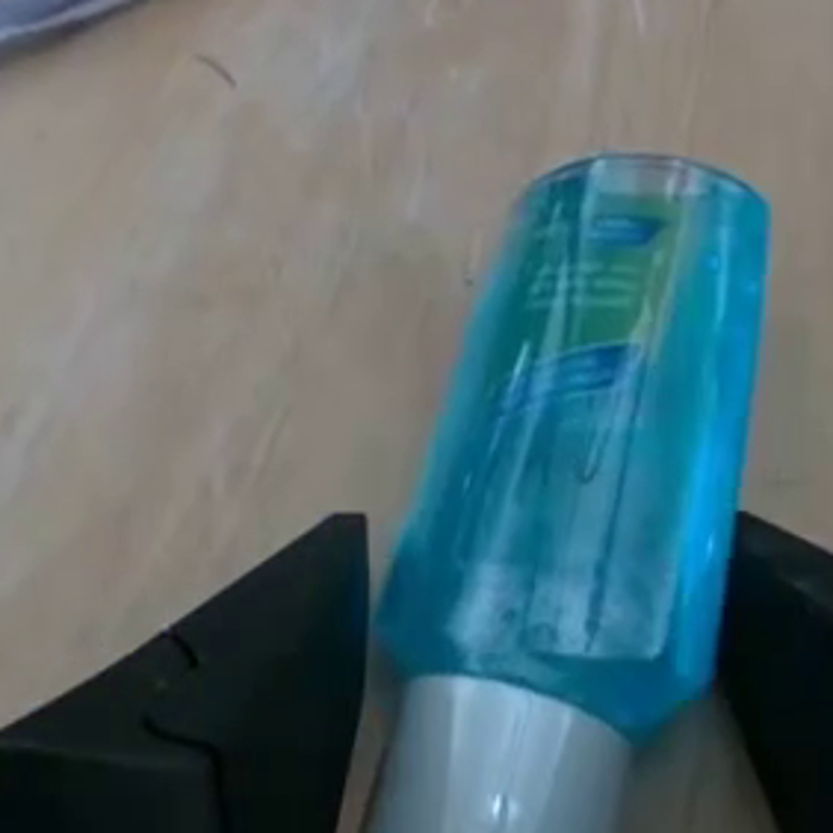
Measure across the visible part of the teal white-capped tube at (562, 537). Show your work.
Physical span ≈ 3.2 cm
Edges: (411, 515), (724, 561)
Span in the image = √((724 - 411)² + (561 - 515)²) = 316 px
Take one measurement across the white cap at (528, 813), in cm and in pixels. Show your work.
Physical span ≈ 2.1 cm
Edges: (380, 781), (611, 831)
Span in the image = √((611 - 380)² + (831 - 781)²) = 236 px
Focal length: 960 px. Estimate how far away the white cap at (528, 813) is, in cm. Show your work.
Distance from the camera = focal length × physical span / span in the image = 960 × 2.1 / 236 = 8.5 cm
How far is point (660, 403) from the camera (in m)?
0.099
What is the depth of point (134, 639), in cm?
11.2
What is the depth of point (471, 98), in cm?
16.0
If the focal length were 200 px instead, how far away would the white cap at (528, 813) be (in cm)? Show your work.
Distance from the camera = focal length × physical span / span in the image = 200 × 2.1 / 236 = 1.8 cm
